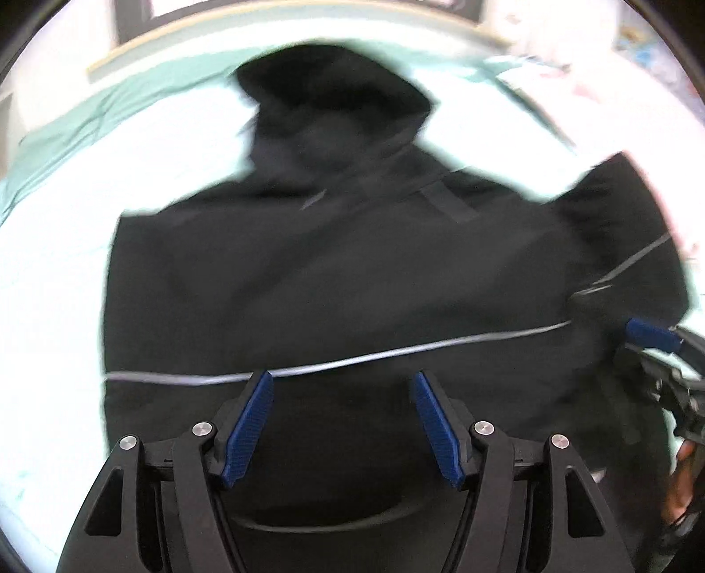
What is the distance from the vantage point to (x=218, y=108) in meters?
0.31

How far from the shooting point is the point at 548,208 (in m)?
0.24

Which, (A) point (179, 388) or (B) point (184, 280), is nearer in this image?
(A) point (179, 388)

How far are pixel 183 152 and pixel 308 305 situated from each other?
262 mm

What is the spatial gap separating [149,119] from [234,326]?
45.1 cm

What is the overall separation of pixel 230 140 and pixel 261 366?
265mm

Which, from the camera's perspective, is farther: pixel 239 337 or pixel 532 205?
pixel 532 205

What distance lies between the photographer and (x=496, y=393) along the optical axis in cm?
11.7

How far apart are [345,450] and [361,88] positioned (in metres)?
0.36

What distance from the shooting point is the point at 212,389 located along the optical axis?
0.337ft

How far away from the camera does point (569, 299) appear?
0.17 m

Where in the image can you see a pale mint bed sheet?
(50,287)

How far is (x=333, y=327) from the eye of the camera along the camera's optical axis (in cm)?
12.5

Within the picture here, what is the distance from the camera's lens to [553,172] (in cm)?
31.6

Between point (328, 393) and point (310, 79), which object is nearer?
point (328, 393)

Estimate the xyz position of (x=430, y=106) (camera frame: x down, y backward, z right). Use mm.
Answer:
(-234, -292, 102)

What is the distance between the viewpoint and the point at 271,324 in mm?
121

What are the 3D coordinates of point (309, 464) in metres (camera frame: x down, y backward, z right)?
(0.070, -0.092, -0.017)

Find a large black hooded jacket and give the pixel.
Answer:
[330,274]
